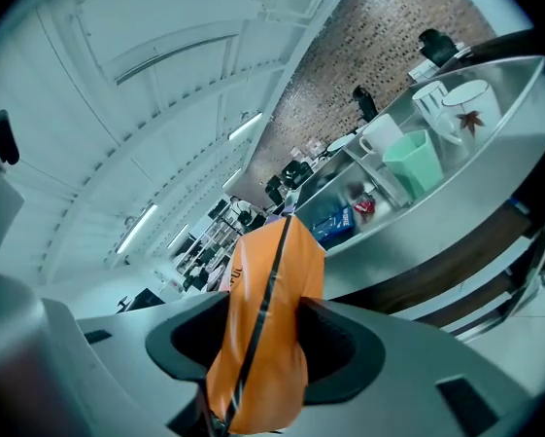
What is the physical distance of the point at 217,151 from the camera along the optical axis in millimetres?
3501

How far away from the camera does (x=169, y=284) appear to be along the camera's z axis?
9.341 feet

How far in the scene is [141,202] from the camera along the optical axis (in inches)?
93.36

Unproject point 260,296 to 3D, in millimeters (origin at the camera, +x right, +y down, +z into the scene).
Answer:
(-7, 48, 84)

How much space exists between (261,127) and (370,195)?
4.817 meters

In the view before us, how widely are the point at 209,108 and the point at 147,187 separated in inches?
73.76

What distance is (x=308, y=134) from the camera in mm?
3628

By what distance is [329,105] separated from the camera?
2.727 metres

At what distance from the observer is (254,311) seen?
0.079 metres

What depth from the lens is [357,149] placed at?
17.33 inches

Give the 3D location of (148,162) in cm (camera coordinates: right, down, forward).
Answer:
(-200.1, -92.8, 186.6)

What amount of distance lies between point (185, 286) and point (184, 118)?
3594mm

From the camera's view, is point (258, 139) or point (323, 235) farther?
point (258, 139)

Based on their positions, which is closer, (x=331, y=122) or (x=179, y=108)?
(x=179, y=108)

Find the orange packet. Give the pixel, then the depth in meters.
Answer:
[263,329], 0.072 meters

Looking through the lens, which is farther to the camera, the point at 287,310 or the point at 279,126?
the point at 279,126

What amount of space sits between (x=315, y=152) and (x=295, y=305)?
4172 millimetres

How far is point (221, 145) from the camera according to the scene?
11.234 feet
